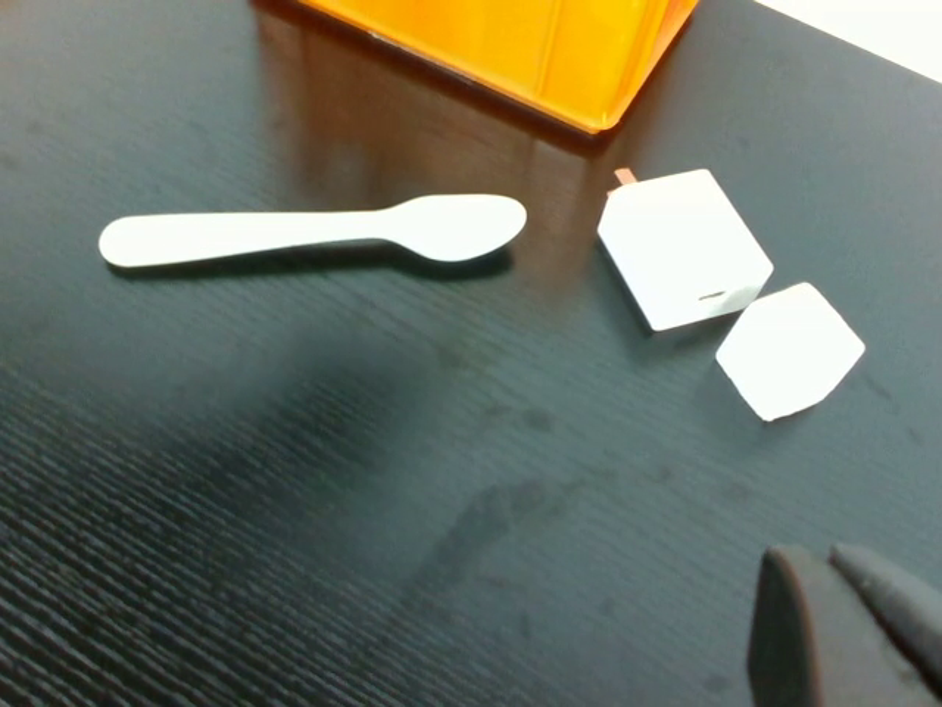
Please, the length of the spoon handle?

The actual length of the spoon handle is close to 105 mm.

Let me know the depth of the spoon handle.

From the look of it, the spoon handle is 336 mm from the camera.

